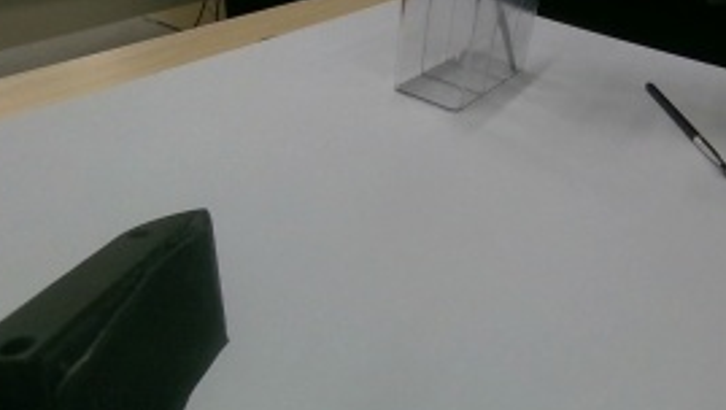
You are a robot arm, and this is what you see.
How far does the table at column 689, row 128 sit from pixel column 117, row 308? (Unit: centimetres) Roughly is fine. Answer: 46 centimeters
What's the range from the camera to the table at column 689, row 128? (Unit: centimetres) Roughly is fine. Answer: About 43 centimeters from the camera.
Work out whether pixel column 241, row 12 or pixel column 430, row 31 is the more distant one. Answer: Looks like pixel column 241, row 12.
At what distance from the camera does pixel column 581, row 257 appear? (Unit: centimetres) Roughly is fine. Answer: I'd estimate 30 centimeters.
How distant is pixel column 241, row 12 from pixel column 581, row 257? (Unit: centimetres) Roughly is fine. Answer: 131 centimeters
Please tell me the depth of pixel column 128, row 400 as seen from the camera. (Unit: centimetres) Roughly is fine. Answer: 7 centimeters.
